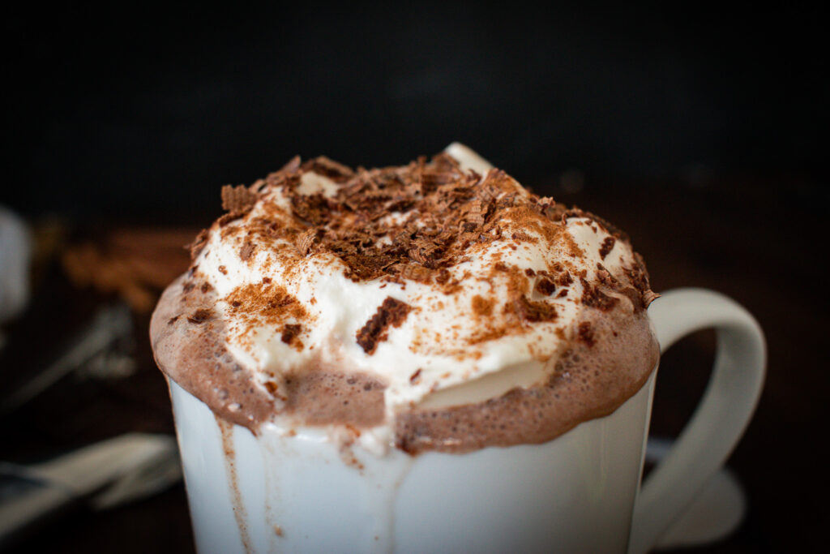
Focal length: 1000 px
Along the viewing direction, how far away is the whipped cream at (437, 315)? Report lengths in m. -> 0.165 m
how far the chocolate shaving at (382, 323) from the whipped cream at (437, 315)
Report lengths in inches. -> 0.4 in
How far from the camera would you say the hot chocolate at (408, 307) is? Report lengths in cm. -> 16.6 cm
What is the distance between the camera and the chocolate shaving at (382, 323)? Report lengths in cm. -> 16.6 cm
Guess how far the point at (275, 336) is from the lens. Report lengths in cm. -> 16.7 cm
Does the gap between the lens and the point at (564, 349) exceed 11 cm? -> yes
